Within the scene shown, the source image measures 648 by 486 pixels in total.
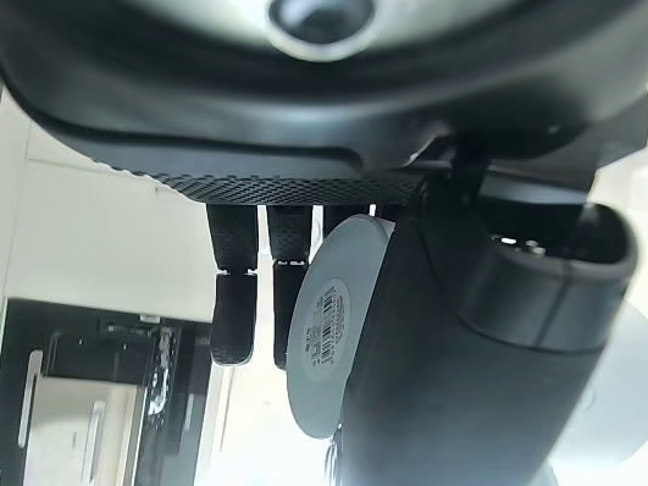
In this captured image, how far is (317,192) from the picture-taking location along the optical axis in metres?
0.10

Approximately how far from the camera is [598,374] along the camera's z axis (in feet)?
0.32

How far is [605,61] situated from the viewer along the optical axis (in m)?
0.05

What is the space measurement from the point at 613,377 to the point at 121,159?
0.13 metres

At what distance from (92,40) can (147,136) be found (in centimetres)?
1.4

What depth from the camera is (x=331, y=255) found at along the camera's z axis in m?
0.12

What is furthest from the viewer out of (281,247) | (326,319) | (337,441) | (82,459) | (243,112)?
(82,459)

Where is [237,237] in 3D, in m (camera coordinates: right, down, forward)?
(-0.035, -0.002, 0.148)

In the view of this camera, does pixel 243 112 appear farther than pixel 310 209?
No

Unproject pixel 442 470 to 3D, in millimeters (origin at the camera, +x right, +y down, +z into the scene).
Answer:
(20, 39, 60)

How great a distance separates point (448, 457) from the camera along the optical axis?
5.9 centimetres

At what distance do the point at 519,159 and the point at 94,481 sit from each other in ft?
3.32

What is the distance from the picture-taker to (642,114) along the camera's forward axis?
56 millimetres

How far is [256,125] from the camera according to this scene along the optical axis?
0.05m

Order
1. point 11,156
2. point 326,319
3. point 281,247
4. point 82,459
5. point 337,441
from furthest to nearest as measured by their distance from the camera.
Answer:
point 11,156 → point 82,459 → point 281,247 → point 326,319 → point 337,441

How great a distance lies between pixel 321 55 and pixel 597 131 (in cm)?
4.1

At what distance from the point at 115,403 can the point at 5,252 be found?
599mm

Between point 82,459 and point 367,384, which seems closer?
point 367,384

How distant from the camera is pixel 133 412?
77.9 cm

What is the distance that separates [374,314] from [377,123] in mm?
33

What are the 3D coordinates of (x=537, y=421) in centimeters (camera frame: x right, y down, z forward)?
(3.3, 2.8, 5.6)

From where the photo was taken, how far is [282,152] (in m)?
0.06

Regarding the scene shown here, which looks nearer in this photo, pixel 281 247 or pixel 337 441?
pixel 337 441
